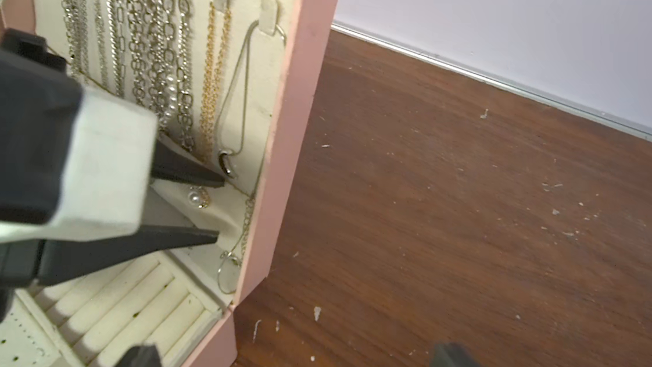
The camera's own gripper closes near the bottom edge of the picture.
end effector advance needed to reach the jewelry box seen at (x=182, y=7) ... 0.13 m
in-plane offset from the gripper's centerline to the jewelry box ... 0.05 m to the left / 0.05 m up
